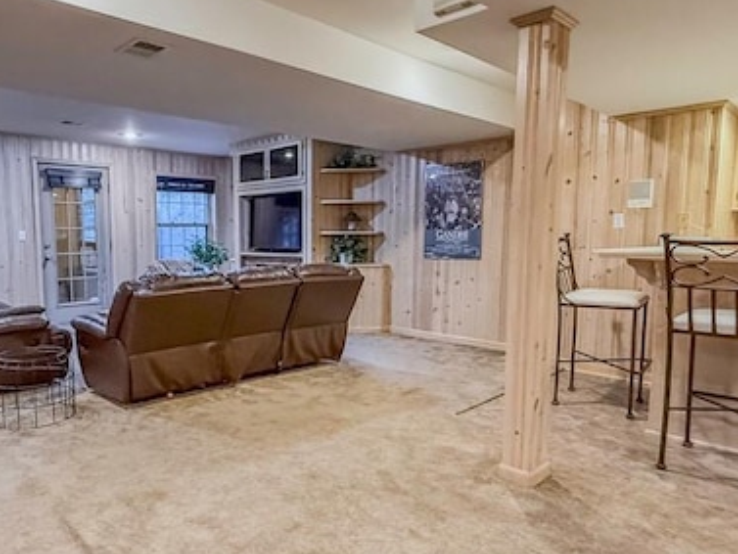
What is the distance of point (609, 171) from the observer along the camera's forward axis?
4.96 metres

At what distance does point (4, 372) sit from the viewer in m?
3.51

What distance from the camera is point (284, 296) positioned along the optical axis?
4131 millimetres

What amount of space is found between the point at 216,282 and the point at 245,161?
13.5 ft

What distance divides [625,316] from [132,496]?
406cm

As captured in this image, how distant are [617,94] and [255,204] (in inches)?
176

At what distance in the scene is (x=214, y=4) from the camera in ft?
9.06

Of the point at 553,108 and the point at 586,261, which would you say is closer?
the point at 553,108

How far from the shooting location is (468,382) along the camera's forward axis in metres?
4.50

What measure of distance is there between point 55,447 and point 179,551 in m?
1.30

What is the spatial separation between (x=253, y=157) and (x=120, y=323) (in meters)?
4.37

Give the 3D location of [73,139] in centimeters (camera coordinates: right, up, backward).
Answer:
(-391, 181, -660)

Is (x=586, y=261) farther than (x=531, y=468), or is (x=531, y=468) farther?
(x=586, y=261)

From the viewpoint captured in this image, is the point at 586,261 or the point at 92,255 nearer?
the point at 586,261

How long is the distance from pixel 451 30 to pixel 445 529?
90.3 inches

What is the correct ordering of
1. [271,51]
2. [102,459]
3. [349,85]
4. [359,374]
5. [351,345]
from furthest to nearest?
1. [351,345]
2. [359,374]
3. [349,85]
4. [271,51]
5. [102,459]

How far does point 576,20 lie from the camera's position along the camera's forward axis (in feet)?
8.92

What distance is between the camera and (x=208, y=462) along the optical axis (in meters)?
2.64

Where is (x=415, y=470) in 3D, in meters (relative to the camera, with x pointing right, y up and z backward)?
(0.20, -0.96, -2.73)

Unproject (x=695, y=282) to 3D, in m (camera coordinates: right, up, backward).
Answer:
(1.68, -0.04, -3.26)

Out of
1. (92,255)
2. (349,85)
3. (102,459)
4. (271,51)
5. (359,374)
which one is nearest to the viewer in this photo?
(102,459)

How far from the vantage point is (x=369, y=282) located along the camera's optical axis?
666 centimetres

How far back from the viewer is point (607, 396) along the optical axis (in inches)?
170
